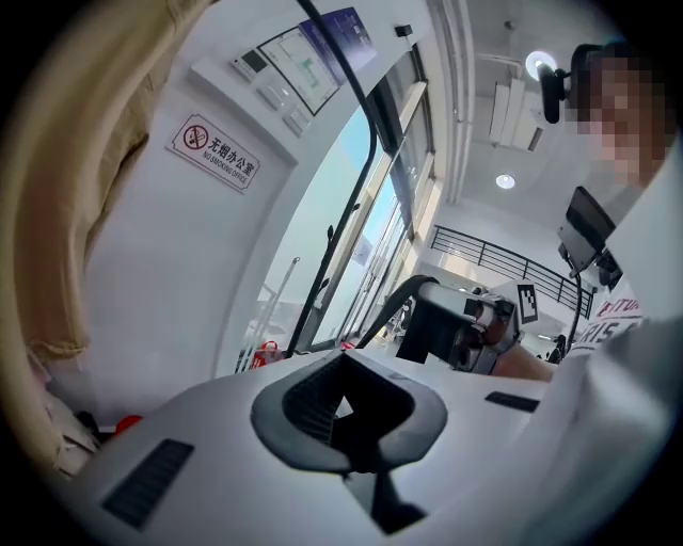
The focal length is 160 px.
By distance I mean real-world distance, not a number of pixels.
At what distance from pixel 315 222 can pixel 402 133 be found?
156.0cm

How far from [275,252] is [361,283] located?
1779 millimetres

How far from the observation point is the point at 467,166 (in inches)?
128.26

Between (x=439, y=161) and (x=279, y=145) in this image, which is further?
(x=439, y=161)

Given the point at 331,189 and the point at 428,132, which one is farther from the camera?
the point at 428,132

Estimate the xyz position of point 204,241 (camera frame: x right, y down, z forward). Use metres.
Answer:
(-0.394, -0.090, 0.378)

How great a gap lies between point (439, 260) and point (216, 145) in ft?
16.89

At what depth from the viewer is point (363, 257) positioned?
2.02m

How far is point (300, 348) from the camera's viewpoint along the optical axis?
154.5 cm

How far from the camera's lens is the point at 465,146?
257.2cm

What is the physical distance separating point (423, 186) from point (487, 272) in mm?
3044

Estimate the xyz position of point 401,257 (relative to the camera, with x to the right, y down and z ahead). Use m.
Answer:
(1.396, -0.361, 3.625)

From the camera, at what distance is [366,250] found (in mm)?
2018

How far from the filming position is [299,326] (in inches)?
20.03

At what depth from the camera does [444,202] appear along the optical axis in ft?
14.61

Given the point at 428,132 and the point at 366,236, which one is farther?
the point at 428,132

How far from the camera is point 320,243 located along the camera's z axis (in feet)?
4.32

